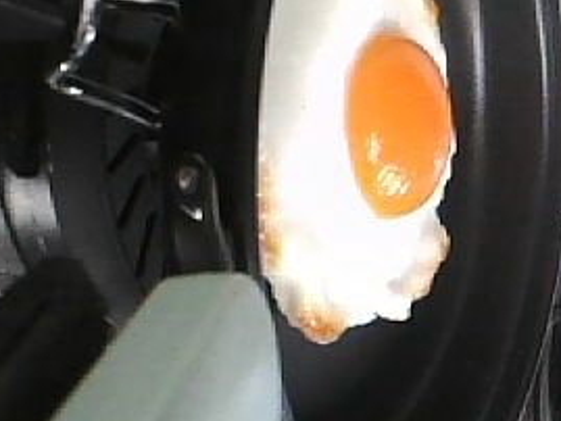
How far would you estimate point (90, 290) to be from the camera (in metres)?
0.107

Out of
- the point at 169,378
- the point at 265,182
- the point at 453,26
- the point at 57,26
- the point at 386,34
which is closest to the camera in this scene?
the point at 169,378

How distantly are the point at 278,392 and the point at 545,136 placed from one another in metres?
0.198

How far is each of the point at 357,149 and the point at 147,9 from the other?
5.6cm

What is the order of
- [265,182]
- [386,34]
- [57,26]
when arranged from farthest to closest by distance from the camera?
[386,34], [265,182], [57,26]

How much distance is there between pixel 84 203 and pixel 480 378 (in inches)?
4.86

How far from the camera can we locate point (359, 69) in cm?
21.9

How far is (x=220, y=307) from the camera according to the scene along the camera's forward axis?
10.5 cm

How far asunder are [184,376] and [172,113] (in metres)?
0.081

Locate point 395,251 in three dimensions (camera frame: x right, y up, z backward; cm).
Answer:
(2.7, -1.0, -24.2)

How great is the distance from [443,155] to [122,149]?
79 millimetres

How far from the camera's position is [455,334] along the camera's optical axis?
281 millimetres

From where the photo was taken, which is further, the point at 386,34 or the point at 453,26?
the point at 453,26

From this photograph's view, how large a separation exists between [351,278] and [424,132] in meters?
0.039

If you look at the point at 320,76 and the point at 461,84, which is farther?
the point at 461,84

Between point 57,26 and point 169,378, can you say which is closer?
point 169,378

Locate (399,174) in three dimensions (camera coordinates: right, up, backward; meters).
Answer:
(0.027, 0.008, -0.232)

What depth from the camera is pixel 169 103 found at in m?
0.170

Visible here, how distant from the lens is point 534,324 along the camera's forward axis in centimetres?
28.3

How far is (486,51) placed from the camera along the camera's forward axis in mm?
289

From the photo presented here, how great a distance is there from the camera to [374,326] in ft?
0.879

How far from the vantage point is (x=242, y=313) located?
0.106 metres

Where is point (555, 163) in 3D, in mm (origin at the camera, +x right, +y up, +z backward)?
(80, 13, -292)
